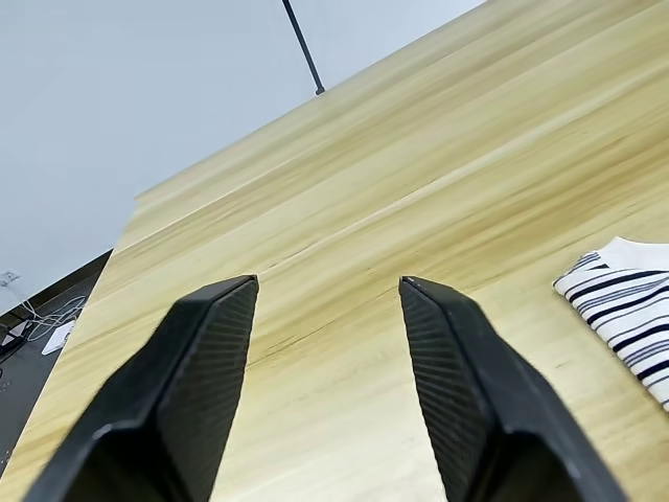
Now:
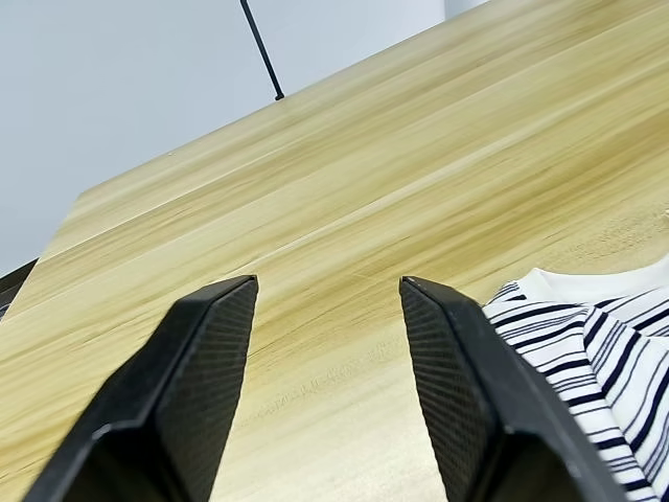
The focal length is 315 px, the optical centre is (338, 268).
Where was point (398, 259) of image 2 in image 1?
[463, 237]
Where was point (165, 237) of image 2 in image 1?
[225, 228]
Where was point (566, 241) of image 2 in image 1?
[648, 210]
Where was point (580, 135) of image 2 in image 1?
[654, 103]
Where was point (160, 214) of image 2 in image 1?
[218, 208]
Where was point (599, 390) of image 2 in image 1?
out of view
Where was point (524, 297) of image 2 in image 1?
[606, 266]
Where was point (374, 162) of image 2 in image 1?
[427, 145]
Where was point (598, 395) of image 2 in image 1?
out of view
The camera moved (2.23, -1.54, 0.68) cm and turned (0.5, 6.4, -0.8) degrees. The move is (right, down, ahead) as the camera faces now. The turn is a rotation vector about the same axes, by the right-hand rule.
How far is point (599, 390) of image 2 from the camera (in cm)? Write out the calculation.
Same point in image 1: out of view, so can't triangulate
Depth ≈ 15.5 cm
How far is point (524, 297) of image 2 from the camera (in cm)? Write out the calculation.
Same point in image 1: (606, 266)
Lens distortion: small
Corrected for the turn = (606, 266) rotated by (-0.5, -6.4, 0.8) degrees = (550, 272)
Disparity in x = 550 − 524 = 26 px
Pixels from centre = 550 − 338 = 212 px
Depth = (focal length × move right − pixels from centre × move ahead) / disparity = (315 × 2.23 − 212 × 0.68) / 26 = (702.45 − 144.16) / 26 = 558.29 / 26 = 21.5 cm
